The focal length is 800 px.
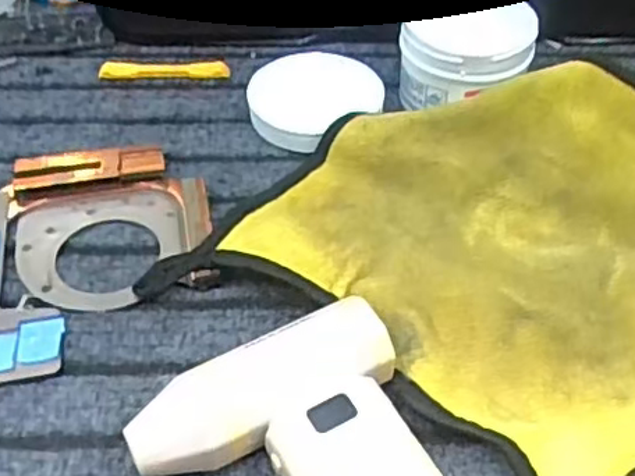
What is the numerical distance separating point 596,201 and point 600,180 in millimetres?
11

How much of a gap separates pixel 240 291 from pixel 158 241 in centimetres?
5.4

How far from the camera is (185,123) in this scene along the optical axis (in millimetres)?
472

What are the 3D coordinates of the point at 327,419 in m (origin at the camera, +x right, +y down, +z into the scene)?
(0.004, 0.067, 0.295)

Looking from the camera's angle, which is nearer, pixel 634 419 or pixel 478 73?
pixel 634 419

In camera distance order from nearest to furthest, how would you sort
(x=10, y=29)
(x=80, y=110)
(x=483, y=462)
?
1. (x=483, y=462)
2. (x=80, y=110)
3. (x=10, y=29)

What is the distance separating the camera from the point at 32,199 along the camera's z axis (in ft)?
1.373

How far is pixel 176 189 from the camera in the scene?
0.422 meters

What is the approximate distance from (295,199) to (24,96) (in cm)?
19.6

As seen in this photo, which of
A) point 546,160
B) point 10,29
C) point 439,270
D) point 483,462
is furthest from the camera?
point 10,29

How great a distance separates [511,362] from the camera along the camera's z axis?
33.9 centimetres

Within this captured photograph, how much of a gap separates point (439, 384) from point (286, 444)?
0.073 m

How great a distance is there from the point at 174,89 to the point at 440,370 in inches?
10.28

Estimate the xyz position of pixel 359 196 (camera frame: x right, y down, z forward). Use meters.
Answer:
(0.022, -0.021, 0.415)

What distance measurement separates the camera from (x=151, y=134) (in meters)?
0.465

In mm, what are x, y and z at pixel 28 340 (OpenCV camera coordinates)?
(-126, 45, 352)

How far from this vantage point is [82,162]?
0.429 m

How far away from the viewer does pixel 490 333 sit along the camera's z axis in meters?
0.343

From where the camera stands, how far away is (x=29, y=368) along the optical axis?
0.342 metres

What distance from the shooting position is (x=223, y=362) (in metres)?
0.313

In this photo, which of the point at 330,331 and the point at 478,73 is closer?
the point at 330,331

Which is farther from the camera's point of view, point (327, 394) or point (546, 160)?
point (546, 160)

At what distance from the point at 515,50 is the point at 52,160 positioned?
0.256m
